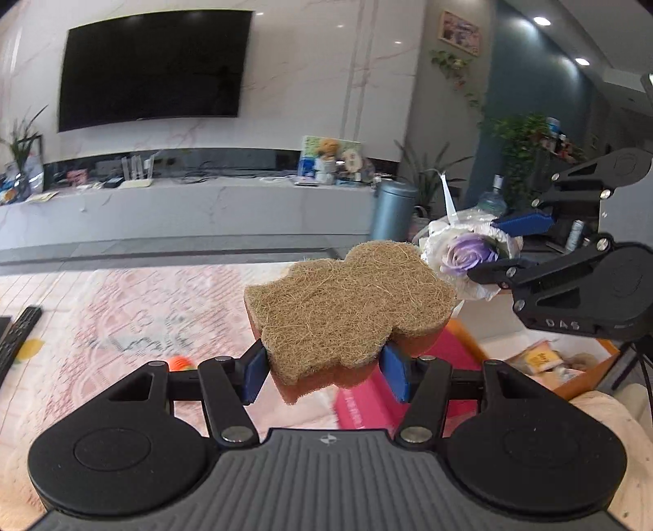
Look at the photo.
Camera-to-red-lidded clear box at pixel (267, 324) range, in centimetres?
I don't see a red-lidded clear box.

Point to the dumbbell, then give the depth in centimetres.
I can't find the dumbbell in this picture.

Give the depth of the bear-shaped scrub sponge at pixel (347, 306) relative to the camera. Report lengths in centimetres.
14.3cm

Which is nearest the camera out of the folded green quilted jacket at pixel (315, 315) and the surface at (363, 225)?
The camera can't see the folded green quilted jacket from here.

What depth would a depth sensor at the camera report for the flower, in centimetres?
18.6cm

